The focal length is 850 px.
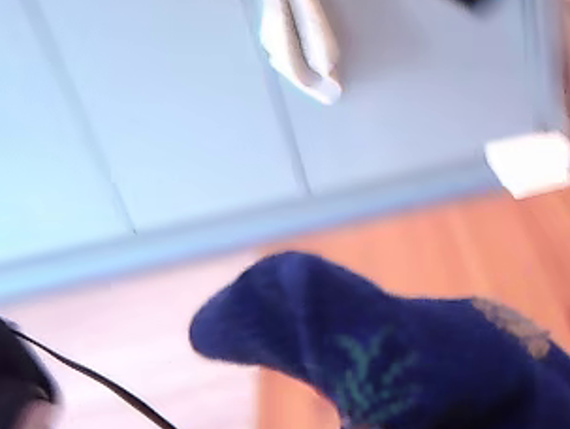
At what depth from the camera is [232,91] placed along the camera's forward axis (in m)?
2.043

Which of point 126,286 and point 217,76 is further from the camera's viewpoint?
point 126,286

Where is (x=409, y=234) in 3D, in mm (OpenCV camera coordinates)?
(108, 17, 736)

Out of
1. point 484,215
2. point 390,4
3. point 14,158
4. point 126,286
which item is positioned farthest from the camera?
point 126,286

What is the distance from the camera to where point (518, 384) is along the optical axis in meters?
0.118

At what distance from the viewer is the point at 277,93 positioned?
2.047 meters

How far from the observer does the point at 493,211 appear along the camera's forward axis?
73.3 cm

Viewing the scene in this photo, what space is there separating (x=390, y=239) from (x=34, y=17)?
4.730ft

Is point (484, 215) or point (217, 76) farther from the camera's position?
point (217, 76)

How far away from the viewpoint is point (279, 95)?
80.67 inches

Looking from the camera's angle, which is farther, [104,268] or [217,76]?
[104,268]

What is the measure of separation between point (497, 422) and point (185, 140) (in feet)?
6.634

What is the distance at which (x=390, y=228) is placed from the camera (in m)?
0.754

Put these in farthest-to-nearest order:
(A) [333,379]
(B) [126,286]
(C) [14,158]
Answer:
(B) [126,286], (C) [14,158], (A) [333,379]

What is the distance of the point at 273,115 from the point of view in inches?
81.67

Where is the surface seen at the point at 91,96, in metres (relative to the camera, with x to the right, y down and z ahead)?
(-0.444, -0.269, 2.050)

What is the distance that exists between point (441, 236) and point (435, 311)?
0.608 meters

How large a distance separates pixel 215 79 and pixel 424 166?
0.555 metres

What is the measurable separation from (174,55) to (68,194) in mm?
462

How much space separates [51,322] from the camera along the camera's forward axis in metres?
2.242

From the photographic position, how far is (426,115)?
2079 mm

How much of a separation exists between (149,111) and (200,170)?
18.8 cm

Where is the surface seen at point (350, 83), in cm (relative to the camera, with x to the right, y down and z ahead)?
(15.7, -31.0, 204.1)
